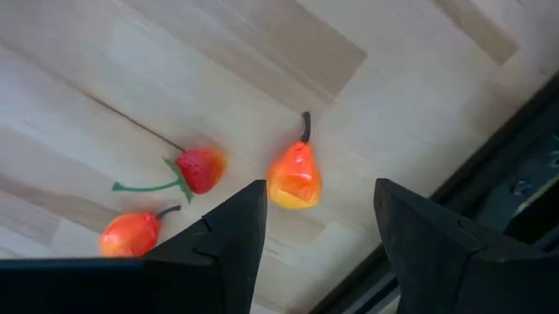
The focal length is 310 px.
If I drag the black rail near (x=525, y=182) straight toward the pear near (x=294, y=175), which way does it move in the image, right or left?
left
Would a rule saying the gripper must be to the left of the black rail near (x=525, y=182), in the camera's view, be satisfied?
yes
